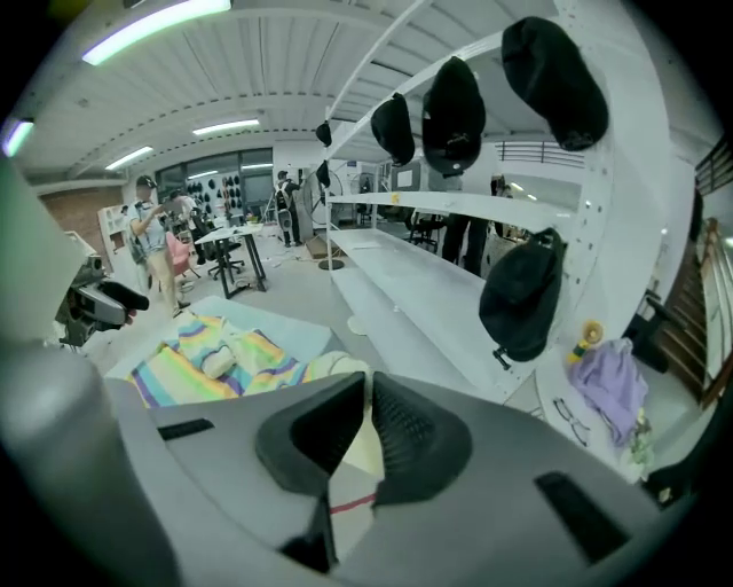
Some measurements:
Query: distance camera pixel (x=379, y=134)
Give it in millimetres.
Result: 479 mm or so.
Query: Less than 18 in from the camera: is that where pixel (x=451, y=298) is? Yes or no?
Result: No
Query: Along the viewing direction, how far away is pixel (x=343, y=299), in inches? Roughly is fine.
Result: 73 in from the camera.
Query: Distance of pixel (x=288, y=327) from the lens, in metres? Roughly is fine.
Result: It's 0.49 m away.
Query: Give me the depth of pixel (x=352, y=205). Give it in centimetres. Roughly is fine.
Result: It's 482 cm away.
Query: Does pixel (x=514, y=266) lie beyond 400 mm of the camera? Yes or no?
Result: No
